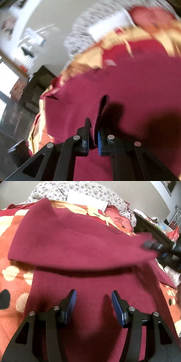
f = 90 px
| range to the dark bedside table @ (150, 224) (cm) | 86.1 |
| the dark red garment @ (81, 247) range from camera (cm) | 15.5 |
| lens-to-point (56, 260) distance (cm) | 12.3 |
